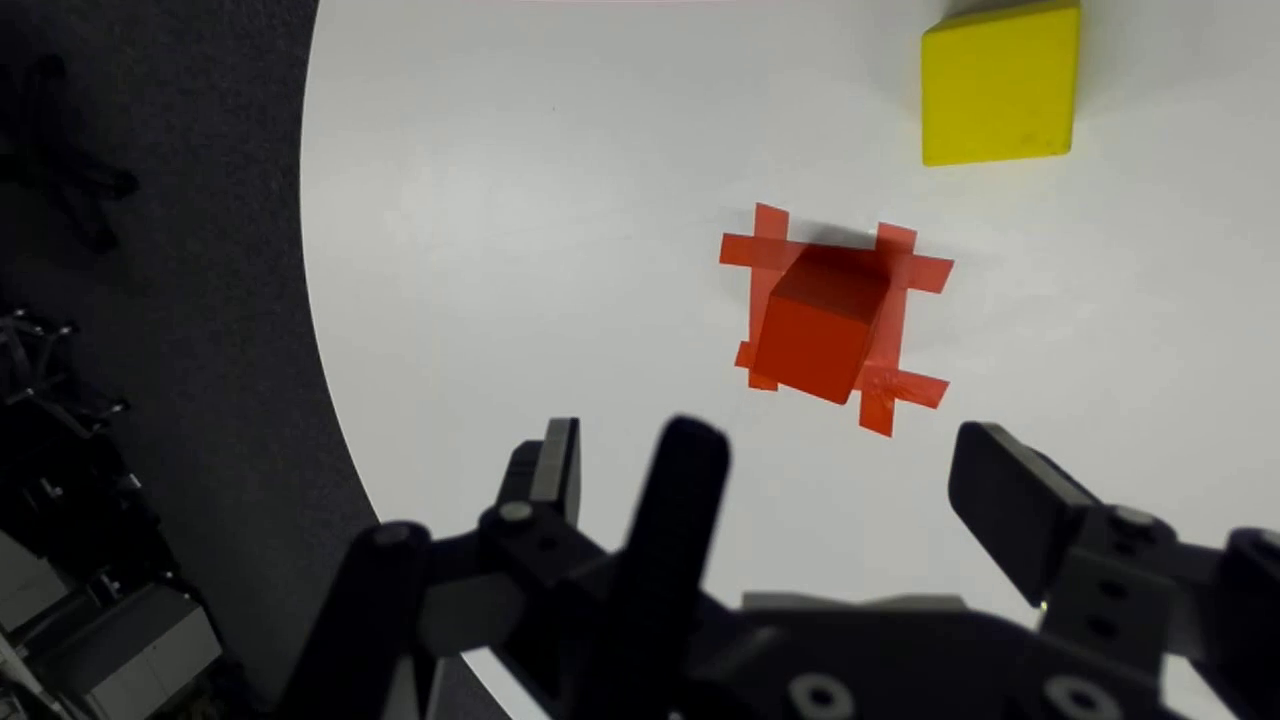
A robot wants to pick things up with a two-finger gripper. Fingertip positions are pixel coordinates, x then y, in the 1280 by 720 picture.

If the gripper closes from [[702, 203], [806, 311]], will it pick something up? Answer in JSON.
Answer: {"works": false, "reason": "finger_hits_object"}

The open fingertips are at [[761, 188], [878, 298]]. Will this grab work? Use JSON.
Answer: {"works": false, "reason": "finger_hits_object"}

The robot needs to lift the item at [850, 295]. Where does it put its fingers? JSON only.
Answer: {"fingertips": [[758, 304], [895, 346]]}

